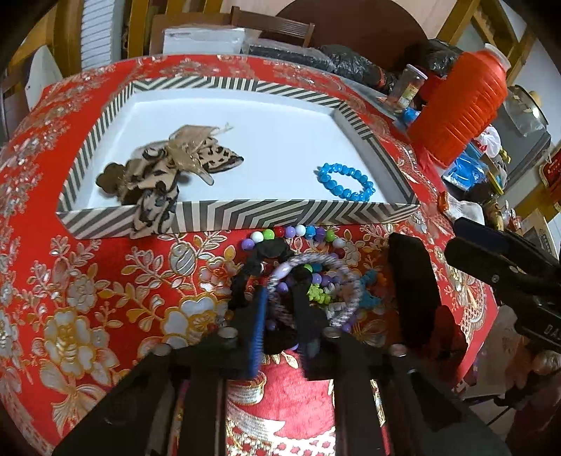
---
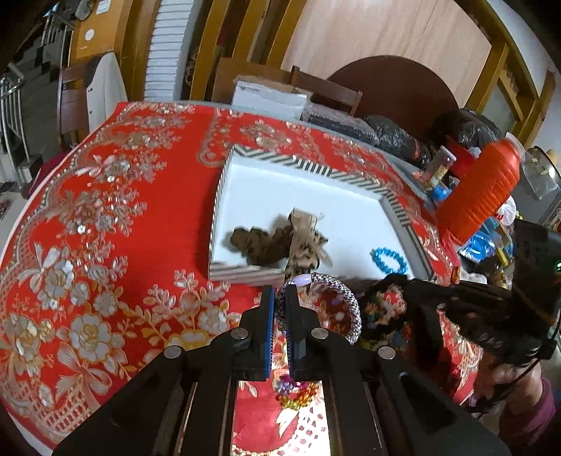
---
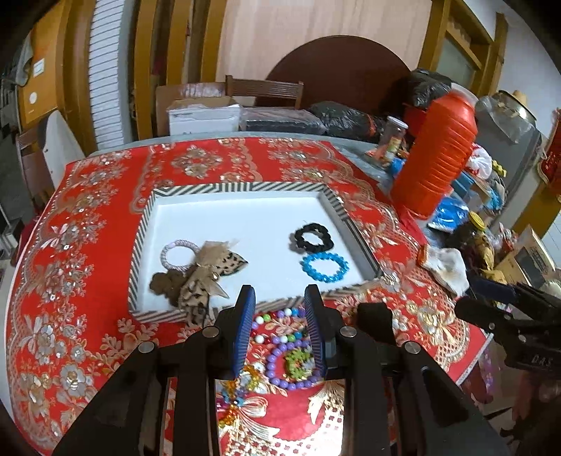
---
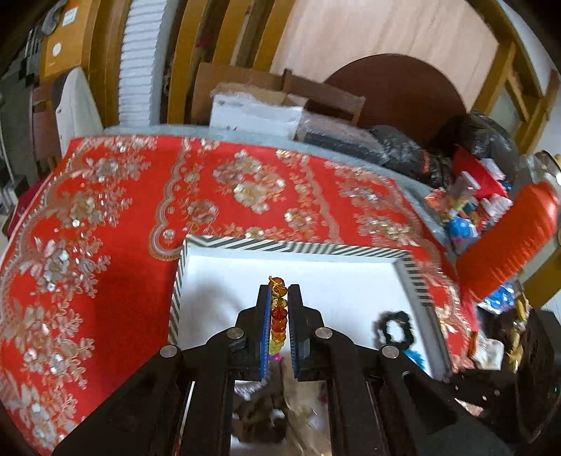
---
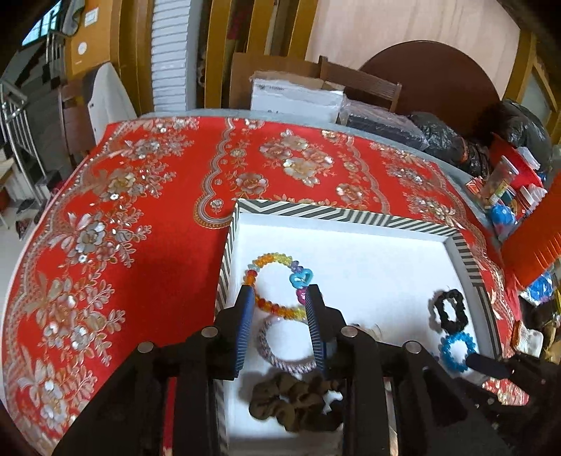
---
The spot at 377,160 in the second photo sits 62.8 cm from the camera.
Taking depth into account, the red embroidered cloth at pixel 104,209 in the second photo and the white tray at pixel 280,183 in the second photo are 27.4 cm apart.
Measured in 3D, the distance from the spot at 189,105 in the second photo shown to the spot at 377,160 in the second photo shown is 59.6 cm.
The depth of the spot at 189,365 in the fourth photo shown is 6.3 cm.
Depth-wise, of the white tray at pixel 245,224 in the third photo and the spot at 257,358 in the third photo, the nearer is the spot at 257,358 in the third photo.
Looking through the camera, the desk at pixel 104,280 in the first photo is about 10.9 cm away.
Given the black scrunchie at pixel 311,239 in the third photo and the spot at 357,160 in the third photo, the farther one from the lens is the spot at 357,160 in the third photo.
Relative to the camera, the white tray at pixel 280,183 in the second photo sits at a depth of 35.0 cm.
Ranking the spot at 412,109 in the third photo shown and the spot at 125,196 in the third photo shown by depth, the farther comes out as the spot at 412,109 in the third photo shown.
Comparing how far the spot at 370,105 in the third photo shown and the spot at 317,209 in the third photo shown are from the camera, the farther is the spot at 370,105 in the third photo shown.
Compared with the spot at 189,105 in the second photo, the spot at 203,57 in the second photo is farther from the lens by 26.4 cm.
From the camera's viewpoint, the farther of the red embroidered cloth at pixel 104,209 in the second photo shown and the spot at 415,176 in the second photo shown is the spot at 415,176 in the second photo shown.
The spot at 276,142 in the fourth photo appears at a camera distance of 50.8 cm.
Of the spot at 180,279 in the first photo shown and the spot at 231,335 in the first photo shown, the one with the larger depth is the spot at 180,279 in the first photo shown.
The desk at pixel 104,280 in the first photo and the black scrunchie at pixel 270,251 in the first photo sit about 11.9 cm from each other.
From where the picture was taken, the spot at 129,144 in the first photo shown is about 17.0 cm away.
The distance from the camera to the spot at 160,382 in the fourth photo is 4.8 cm.
